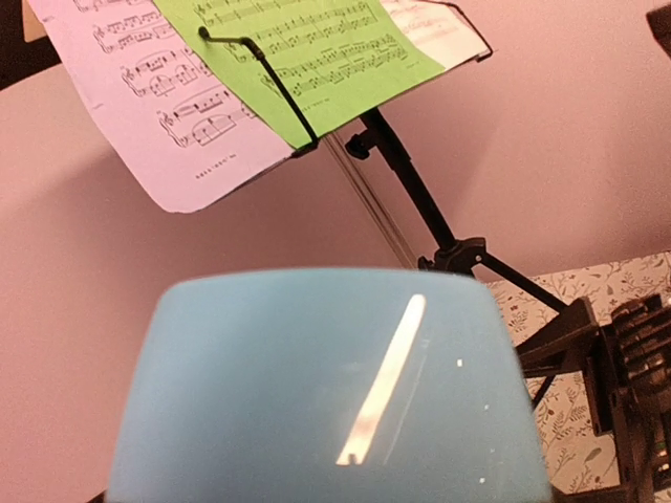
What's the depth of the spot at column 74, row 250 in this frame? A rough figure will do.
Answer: The estimated depth of the spot at column 74, row 250 from the camera is 52cm.
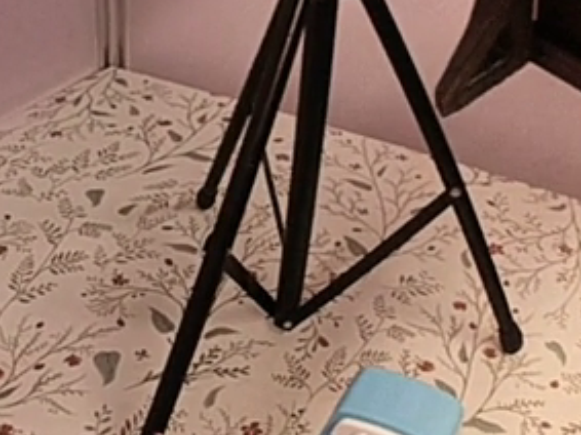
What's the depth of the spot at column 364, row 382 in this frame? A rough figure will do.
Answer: The estimated depth of the spot at column 364, row 382 from the camera is 22cm.
